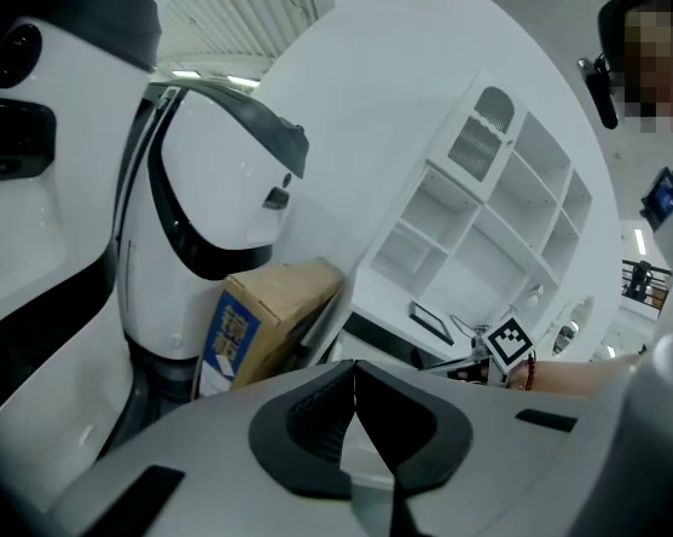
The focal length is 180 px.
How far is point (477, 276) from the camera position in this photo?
0.863 meters

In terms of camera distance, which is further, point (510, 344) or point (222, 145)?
point (222, 145)

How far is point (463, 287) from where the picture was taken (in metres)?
0.887

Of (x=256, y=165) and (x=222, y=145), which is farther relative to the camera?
(x=256, y=165)

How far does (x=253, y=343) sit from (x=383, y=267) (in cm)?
73.6

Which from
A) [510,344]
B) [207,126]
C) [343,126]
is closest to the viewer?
[510,344]

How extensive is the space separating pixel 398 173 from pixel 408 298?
62.7 cm

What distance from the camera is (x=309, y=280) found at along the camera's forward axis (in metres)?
0.576

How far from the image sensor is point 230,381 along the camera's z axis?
395 mm

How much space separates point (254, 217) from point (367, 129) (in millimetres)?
763

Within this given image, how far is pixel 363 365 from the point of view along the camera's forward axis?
0.315 feet

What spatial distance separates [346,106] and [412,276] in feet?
3.272

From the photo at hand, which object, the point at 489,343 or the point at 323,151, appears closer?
the point at 489,343

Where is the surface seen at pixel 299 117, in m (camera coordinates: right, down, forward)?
(-0.225, -0.848, 0.855)

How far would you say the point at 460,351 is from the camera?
433mm

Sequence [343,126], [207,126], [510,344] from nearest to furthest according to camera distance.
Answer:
[510,344], [207,126], [343,126]

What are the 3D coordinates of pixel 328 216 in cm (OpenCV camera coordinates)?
(-4.6, -27.1, 93.4)

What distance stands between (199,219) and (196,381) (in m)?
0.471

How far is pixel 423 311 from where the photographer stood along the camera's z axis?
0.601 metres

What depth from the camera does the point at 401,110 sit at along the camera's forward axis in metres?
0.757

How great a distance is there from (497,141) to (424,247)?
60.7cm

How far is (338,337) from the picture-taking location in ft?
1.482

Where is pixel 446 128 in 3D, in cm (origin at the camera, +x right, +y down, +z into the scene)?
(42.3, -56.3, 54.3)
